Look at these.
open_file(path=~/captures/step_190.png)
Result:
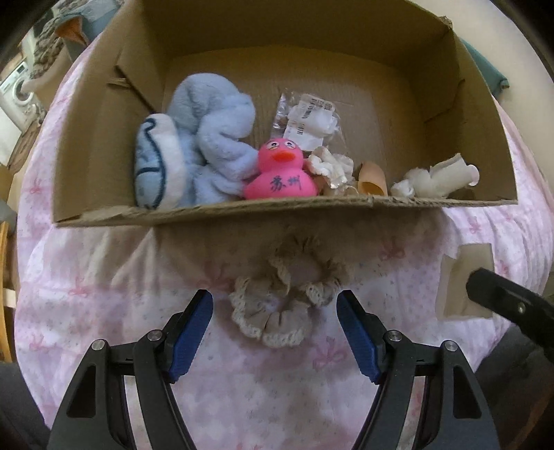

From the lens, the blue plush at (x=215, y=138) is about 0.11 meters away.
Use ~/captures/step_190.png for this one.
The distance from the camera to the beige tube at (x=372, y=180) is 0.13 meters.
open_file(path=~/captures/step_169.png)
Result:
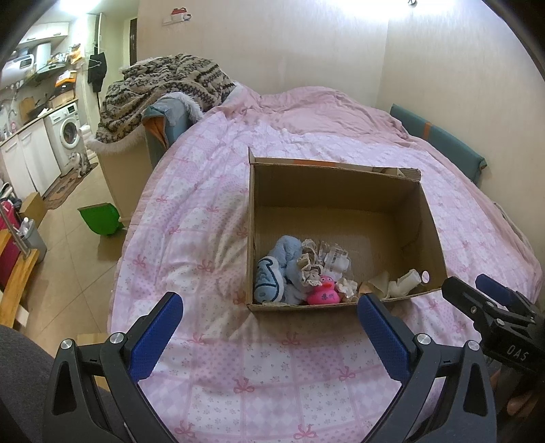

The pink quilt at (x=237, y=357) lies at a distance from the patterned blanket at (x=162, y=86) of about 0.74 meters.
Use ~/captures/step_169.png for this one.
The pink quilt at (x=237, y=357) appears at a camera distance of 0.22 meters.
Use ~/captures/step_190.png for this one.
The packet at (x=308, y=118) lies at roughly 0.14 meters from the camera.
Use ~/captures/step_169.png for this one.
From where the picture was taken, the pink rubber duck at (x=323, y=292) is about 0.26 meters away.
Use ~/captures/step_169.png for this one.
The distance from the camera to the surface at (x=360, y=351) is 0.23 meters.
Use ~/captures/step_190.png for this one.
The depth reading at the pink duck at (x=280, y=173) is 0.11 meters.
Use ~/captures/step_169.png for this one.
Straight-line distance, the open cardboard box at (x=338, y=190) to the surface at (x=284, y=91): 1.51 meters.
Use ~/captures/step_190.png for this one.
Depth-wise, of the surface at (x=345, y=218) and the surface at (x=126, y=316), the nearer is the surface at (x=126, y=316).
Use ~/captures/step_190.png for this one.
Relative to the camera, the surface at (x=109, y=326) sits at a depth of 0.11 meters.
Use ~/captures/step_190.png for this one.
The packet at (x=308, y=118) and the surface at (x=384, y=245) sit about 0.11 meters from each other.
